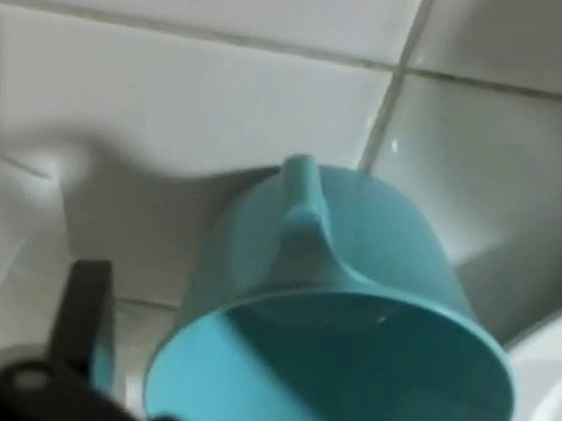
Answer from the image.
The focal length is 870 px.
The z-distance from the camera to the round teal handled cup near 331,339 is 11.2 in.
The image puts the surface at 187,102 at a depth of 9.5 in.
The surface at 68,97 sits 9.5 in from the camera.
